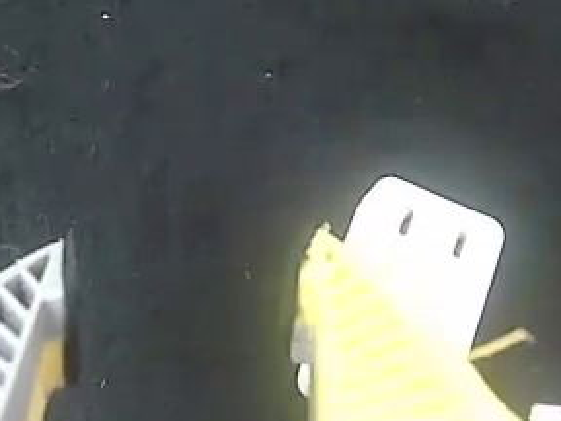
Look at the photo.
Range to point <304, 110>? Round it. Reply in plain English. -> The scene depth at point <304, 110> is 22 cm.
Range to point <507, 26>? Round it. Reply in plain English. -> The scene depth at point <507, 26> is 23 cm.
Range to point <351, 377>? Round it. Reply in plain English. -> The scene depth at point <351, 377> is 9 cm.
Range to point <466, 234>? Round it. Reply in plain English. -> The scene depth at point <466, 234> is 19 cm.
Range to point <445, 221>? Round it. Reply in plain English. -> The scene depth at point <445, 221> is 19 cm.
